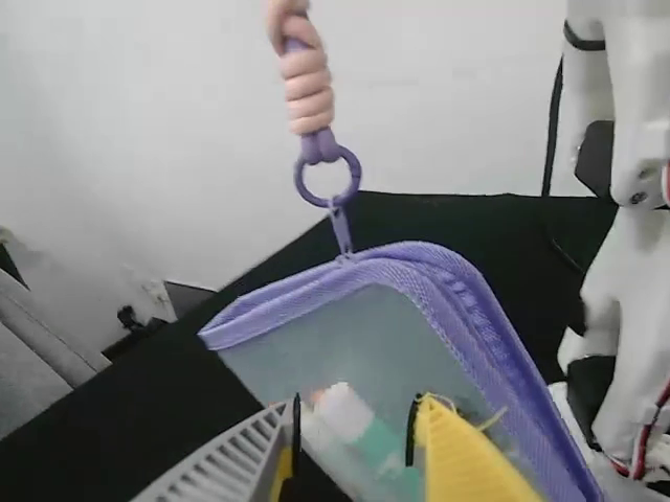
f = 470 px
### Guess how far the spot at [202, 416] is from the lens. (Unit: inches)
16.3

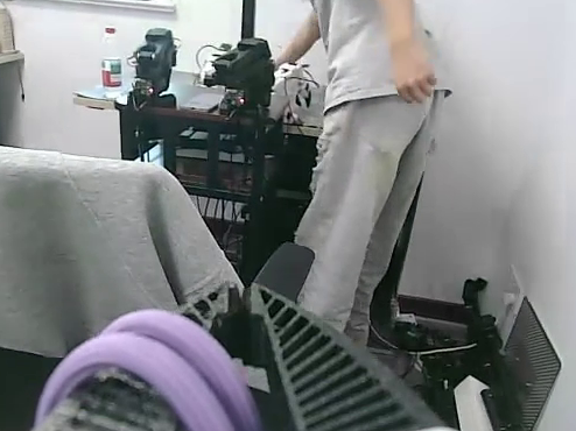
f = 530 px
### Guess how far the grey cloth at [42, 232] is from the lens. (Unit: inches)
24.8

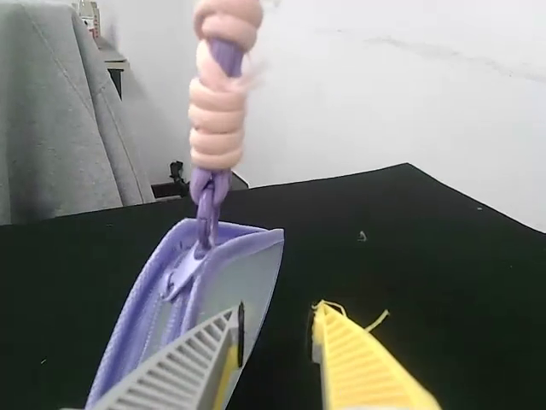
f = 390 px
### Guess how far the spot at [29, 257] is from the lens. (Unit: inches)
15.3

